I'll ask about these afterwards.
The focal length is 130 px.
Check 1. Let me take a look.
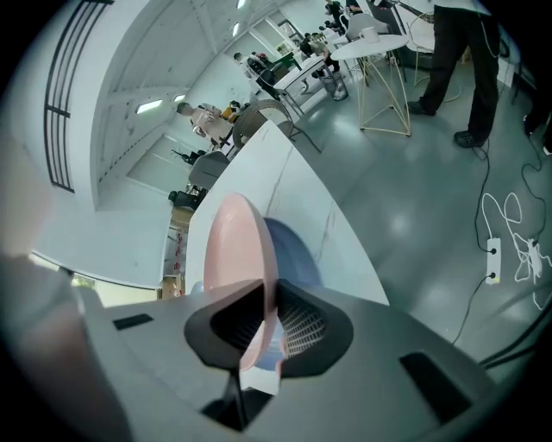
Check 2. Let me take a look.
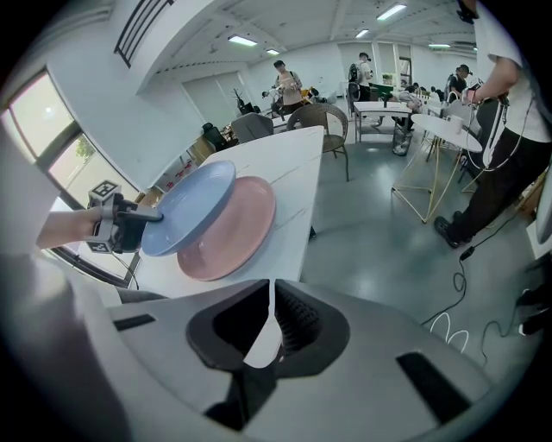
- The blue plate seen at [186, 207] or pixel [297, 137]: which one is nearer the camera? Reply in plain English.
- Of the blue plate seen at [186, 207] and pixel [297, 137], the shallower in depth is the blue plate seen at [186, 207].
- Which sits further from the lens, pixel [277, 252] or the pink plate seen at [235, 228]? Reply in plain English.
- When the pink plate seen at [235, 228] and pixel [277, 252] are compared by camera distance, the farther is the pink plate seen at [235, 228].
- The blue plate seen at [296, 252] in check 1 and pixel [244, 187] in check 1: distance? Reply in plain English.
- The estimated distance from pixel [244, 187] in check 1 to the blue plate seen at [296, 252] in check 1 is 24.9 cm.
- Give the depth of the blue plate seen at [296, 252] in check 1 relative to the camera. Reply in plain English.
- The distance from the camera to the blue plate seen at [296, 252] in check 1 comes out to 19.4 cm.
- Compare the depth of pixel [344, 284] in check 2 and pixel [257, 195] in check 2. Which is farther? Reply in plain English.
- As for pixel [344, 284] in check 2 and pixel [257, 195] in check 2, the farther away is pixel [344, 284] in check 2.
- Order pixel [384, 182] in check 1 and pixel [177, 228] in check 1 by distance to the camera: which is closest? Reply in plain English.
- Between pixel [177, 228] in check 1 and pixel [384, 182] in check 1, the nearer to the camera turns out to be pixel [384, 182] in check 1.
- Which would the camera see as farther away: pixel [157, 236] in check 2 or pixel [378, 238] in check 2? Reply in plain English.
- From the camera's viewpoint, the farther of pixel [157, 236] in check 2 and pixel [378, 238] in check 2 is pixel [378, 238] in check 2.
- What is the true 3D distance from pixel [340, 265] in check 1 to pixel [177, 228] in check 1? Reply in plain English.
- From pixel [340, 265] in check 1 to pixel [177, 228] in check 1 it is 301.3 cm.
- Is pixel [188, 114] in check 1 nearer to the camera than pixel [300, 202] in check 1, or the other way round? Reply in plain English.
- Of pixel [300, 202] in check 1 and pixel [188, 114] in check 1, the shallower in depth is pixel [300, 202] in check 1.
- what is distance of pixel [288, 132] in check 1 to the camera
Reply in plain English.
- The scene depth at pixel [288, 132] in check 1 is 93.4 cm.
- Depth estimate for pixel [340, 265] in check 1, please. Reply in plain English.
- In camera coordinates, pixel [340, 265] in check 1 has a depth of 14.8 cm.
